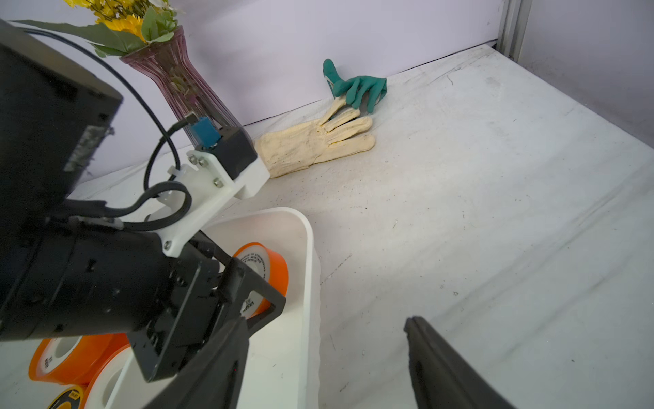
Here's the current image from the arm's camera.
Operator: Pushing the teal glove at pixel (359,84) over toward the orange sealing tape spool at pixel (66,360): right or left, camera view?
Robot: left
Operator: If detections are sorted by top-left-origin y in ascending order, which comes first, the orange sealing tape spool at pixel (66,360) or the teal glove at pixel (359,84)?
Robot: the teal glove
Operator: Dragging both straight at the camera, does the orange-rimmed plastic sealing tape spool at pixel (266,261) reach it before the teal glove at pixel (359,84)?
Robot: yes
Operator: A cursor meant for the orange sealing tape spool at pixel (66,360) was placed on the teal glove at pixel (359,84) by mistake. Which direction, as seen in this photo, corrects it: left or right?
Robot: left
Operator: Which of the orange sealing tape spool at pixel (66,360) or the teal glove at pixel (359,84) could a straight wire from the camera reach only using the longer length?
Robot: the teal glove
